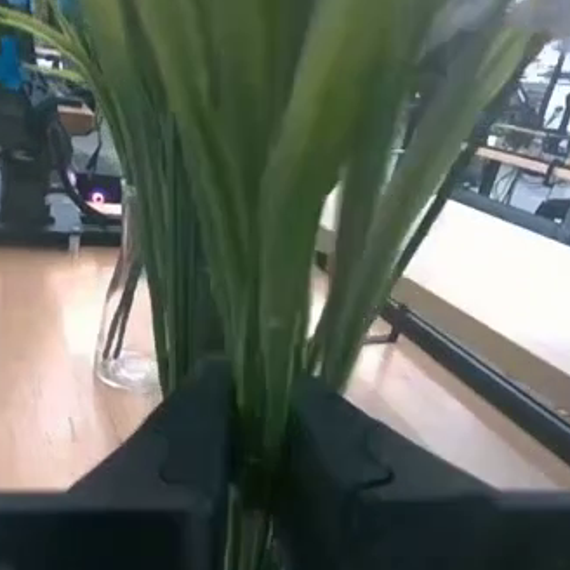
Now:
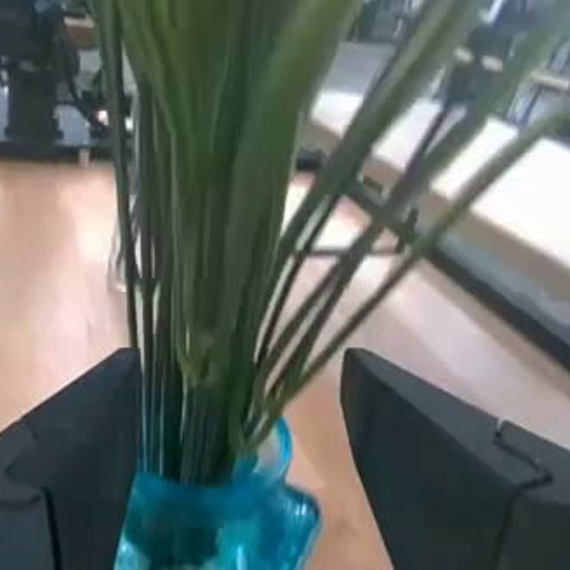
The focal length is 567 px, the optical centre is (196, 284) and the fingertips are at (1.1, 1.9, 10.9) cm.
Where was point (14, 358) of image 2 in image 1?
out of view
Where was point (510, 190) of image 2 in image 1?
[490, 276]
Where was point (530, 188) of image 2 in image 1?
[510, 274]
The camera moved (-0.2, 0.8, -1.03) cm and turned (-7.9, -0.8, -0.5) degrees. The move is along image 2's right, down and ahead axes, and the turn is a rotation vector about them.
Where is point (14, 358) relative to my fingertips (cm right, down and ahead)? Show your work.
In image 1: out of view, so can't triangulate
Depth by eye ≈ 33.1 cm
Right of the camera = (x - centre x) · depth / focal length = (14 - 196) · 33.1 / 567 = -10.6 cm
Down from the camera = (y - centre y) · depth / focal length = (358 - 284) · 33.1 / 567 = 4.3 cm
From the fingertips = (right, down, depth) - fingertips = (-10.6, 4.3, 33.1) - (1.1, 1.9, 10.9) = (-11.7, 2.4, 22.2) cm
Between the fingers? no
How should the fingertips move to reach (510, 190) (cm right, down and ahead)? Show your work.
In image 1: (490, 276)
Lens distortion: too large to triangulate
Depth by eye ≈ 27.1 cm
Right of the camera = (x - centre x) · depth / focal length = (510 - 196) · 27.1 / 567 = 15.0 cm
Down from the camera = (y - centre y) · depth / focal length = (190 - 284) · 27.1 / 567 = -4.5 cm
From the fingertips = (right, down, depth) - fingertips = (15.0, -4.5, 27.1) - (1.1, 1.9, 10.9) = (13.9, -6.4, 16.2) cm
Between the fingers? no
